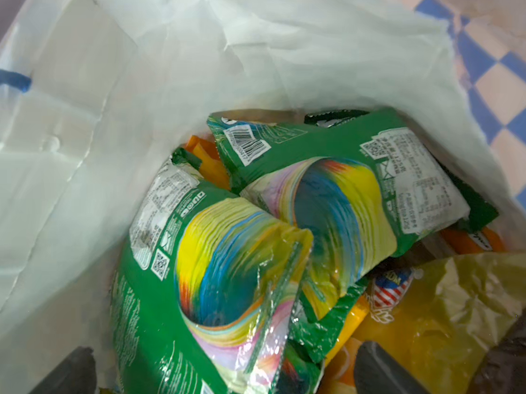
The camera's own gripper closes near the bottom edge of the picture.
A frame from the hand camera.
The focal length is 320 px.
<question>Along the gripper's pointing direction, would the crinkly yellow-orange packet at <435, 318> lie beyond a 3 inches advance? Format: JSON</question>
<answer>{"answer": false}</answer>
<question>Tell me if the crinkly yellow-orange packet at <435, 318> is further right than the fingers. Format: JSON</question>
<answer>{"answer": true}</answer>
